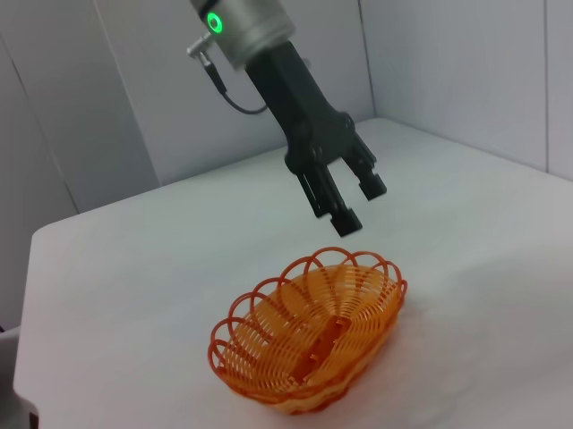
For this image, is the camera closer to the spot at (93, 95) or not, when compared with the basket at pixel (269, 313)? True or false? false
